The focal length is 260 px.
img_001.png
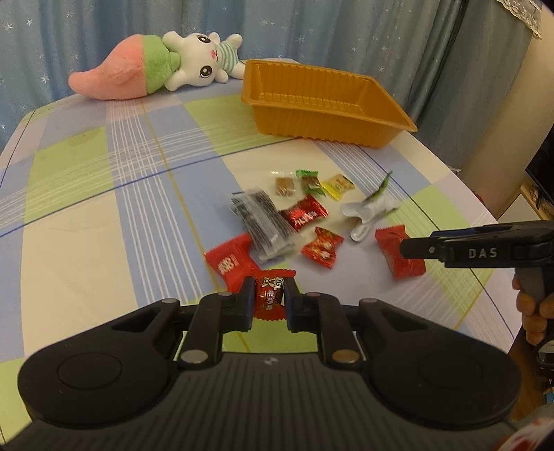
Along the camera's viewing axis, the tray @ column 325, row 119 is 349mm out.
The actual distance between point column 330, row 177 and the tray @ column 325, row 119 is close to 88mm.
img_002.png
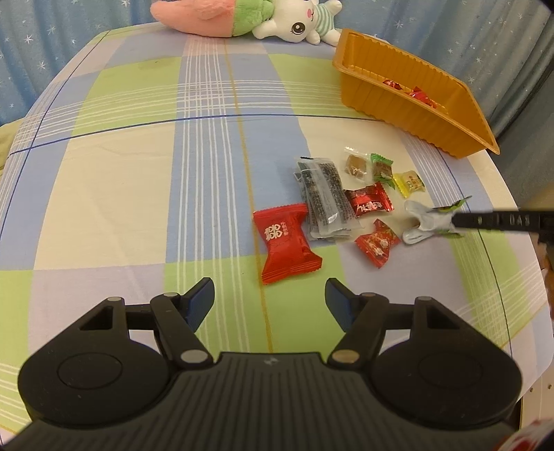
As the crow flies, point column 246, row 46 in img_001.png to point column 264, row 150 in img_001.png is 524mm.
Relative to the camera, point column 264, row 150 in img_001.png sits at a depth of 361mm.
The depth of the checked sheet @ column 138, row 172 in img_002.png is 236mm.
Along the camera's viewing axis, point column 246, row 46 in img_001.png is 657mm out.
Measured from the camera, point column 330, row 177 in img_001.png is 341mm away.
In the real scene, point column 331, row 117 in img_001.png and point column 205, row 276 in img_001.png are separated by 271mm, point to point.
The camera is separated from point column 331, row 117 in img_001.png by 343mm.
